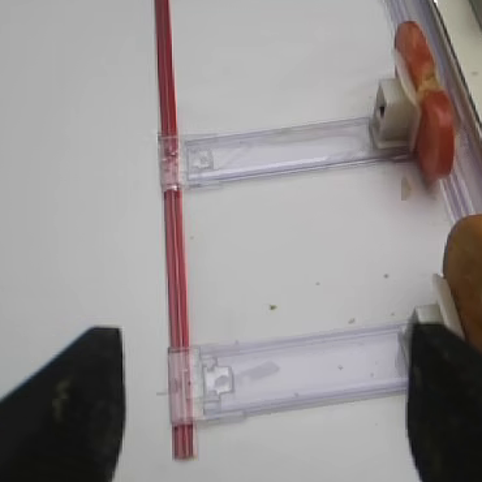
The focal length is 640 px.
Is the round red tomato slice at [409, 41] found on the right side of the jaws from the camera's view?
Yes.

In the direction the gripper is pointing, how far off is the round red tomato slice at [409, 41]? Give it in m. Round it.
0.27m or so.

